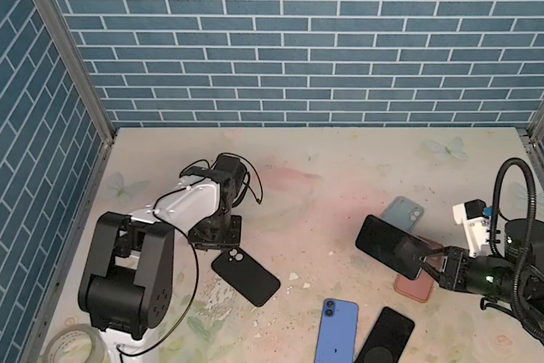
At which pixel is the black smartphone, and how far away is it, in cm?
(378, 357), 84.9 cm
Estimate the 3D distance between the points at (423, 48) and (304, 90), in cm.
31.0
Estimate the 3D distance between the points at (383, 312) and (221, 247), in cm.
35.2
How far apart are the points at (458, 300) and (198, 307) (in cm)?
53.8
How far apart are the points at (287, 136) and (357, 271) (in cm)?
44.0
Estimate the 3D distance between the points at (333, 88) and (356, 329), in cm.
59.3
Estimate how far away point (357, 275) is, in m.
0.969
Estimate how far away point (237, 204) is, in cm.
89.1
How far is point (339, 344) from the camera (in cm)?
86.8
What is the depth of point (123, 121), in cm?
125.1
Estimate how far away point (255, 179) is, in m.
0.892
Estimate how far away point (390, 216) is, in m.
1.069
